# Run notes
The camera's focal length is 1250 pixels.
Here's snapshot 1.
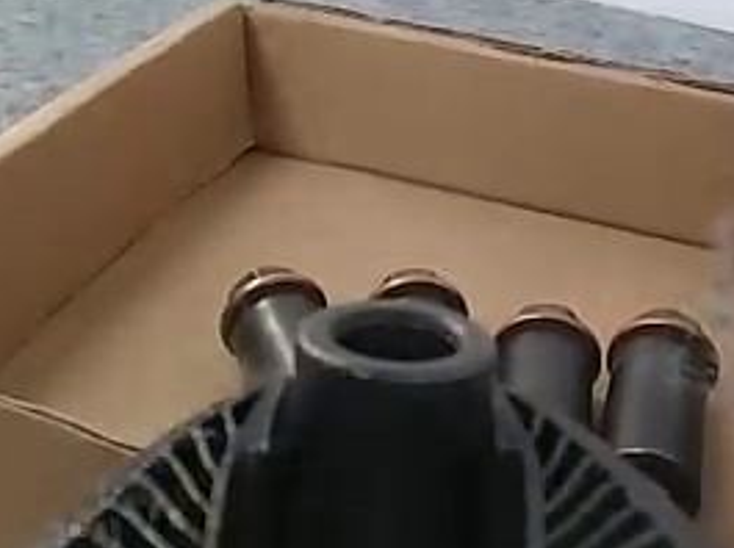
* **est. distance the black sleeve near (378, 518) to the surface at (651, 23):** 39.3cm
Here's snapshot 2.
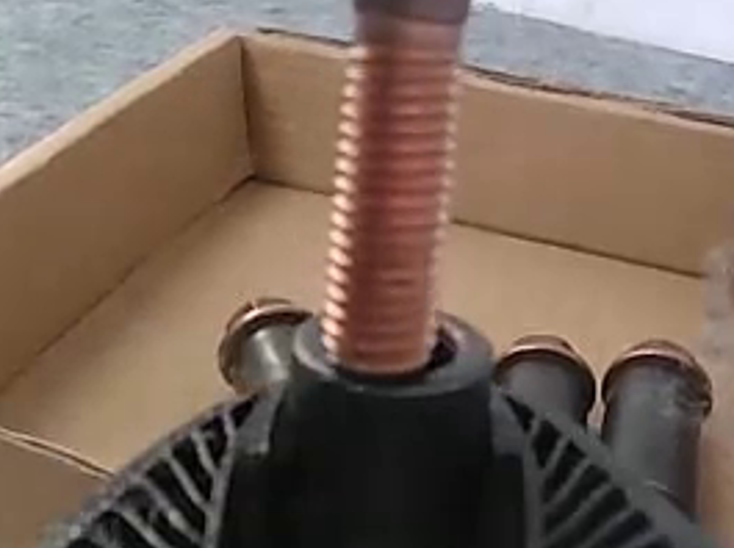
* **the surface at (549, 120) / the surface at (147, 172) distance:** 10.0cm
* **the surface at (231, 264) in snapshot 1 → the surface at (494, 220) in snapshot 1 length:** 7.4cm
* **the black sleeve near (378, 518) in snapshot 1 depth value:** 11.8cm
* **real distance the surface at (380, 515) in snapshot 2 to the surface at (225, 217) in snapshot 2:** 23.4cm
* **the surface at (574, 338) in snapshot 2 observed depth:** 30.3cm
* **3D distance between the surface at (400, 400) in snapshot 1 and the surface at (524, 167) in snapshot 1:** 23.0cm
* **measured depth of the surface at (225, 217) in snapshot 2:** 34.2cm
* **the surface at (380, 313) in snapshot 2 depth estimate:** 11.1cm
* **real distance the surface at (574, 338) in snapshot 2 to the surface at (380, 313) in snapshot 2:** 19.9cm
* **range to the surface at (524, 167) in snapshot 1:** 33.6cm
